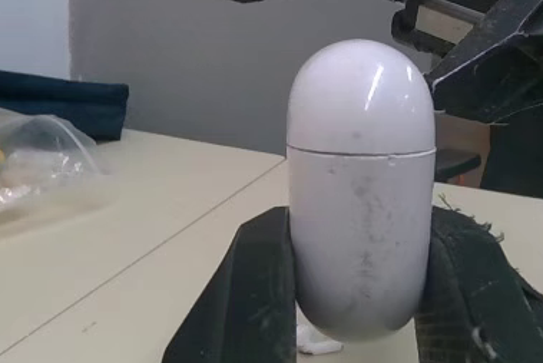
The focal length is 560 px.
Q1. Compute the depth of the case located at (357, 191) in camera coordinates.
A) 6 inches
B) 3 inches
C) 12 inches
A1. B

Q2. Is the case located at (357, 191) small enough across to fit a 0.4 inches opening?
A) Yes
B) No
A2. B

